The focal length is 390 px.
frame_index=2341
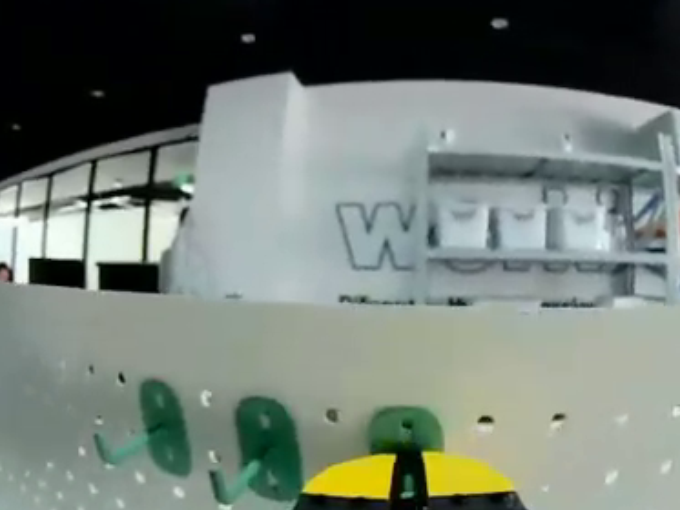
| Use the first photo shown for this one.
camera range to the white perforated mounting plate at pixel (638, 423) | 0.10 m |
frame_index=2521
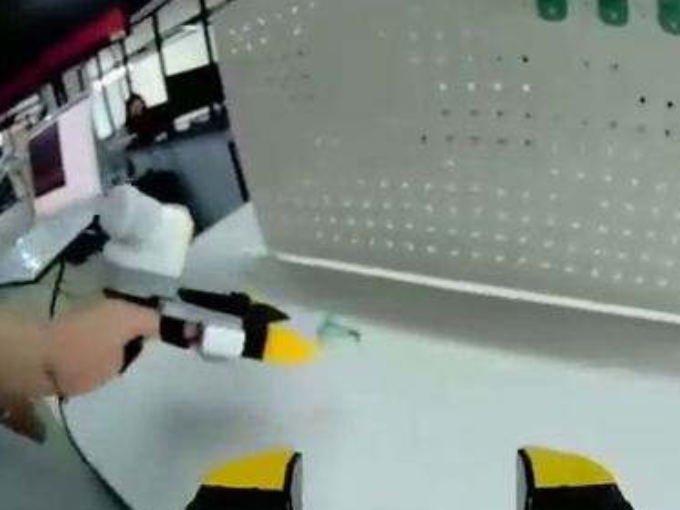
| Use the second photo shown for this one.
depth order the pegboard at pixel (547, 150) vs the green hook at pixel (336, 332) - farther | The green hook |
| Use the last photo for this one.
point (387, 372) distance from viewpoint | 0.35 m |
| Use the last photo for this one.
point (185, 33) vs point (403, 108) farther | Point (185, 33) |
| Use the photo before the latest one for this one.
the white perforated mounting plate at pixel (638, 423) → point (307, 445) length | 0.12 m |
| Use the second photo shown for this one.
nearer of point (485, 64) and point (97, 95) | Point (485, 64) |
